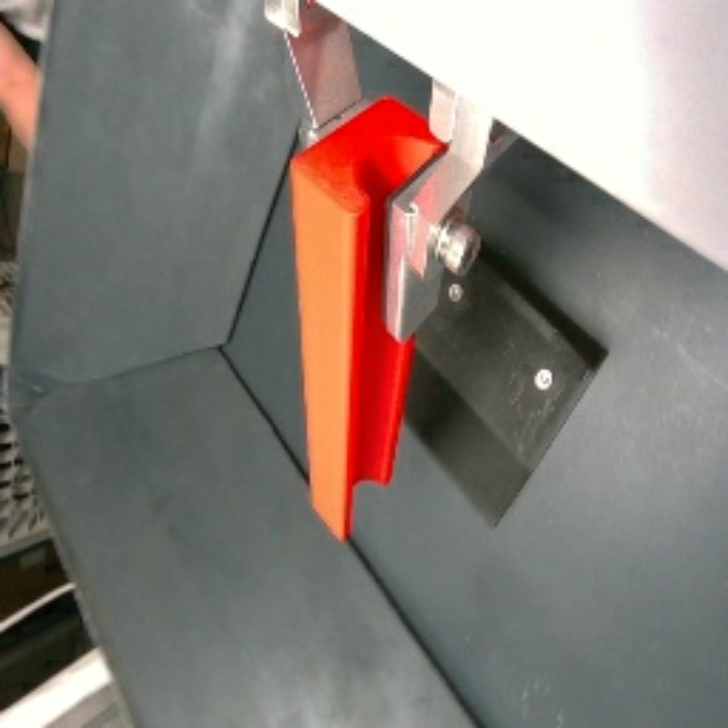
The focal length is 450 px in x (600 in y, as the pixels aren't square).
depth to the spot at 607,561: 28.5 cm
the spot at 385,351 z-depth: 16.3 cm
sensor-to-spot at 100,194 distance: 41.6 cm
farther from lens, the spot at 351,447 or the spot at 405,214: the spot at 351,447
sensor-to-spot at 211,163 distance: 40.6 cm
